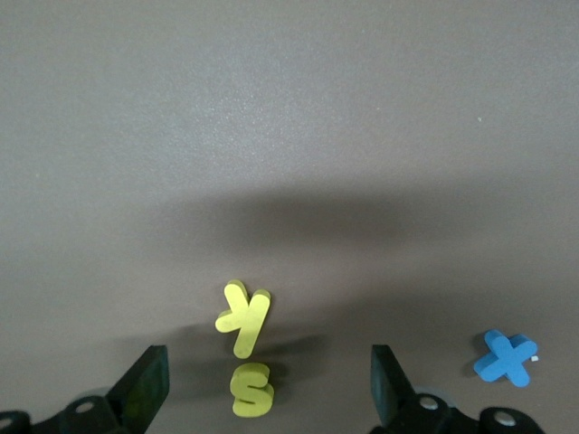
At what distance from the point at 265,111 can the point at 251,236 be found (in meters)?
0.057

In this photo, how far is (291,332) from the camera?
17.1 centimetres

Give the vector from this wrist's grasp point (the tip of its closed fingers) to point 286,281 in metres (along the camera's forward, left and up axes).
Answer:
(0.003, -0.007, 0.033)

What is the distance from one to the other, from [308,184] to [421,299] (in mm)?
78

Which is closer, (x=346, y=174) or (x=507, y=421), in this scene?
(x=507, y=421)

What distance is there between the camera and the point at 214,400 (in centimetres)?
17.6

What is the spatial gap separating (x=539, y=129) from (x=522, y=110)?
0.012m

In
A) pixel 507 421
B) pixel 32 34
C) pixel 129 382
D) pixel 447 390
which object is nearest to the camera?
pixel 507 421

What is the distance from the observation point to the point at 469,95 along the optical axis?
155 millimetres

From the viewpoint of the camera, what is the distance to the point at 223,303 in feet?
0.554

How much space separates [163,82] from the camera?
154 mm

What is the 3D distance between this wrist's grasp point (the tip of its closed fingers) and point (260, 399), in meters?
0.025

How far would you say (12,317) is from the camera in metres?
0.169

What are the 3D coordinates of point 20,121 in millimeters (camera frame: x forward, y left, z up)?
(156, 122, 45)

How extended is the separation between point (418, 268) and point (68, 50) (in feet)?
0.611

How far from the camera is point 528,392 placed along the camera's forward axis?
0.578 feet

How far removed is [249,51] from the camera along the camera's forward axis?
0.499 feet

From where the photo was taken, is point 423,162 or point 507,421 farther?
point 423,162

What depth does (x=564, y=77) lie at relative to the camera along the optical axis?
15.4 cm

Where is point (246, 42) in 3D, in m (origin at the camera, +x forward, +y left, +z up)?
(0.152, 0.020, 0.078)

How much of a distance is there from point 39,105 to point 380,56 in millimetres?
153

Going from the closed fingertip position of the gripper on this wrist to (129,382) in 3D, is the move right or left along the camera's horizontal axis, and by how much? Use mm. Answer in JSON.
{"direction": "left", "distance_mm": 45}

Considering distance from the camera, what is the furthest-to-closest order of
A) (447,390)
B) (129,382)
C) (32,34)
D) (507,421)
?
(447,390), (32,34), (129,382), (507,421)

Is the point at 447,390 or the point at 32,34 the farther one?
the point at 447,390

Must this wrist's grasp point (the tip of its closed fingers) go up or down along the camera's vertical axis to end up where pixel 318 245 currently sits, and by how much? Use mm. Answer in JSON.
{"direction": "up", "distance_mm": 51}

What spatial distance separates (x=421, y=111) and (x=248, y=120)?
77 millimetres

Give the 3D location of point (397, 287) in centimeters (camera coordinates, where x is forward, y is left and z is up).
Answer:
(16.8, -5.1, -3.2)
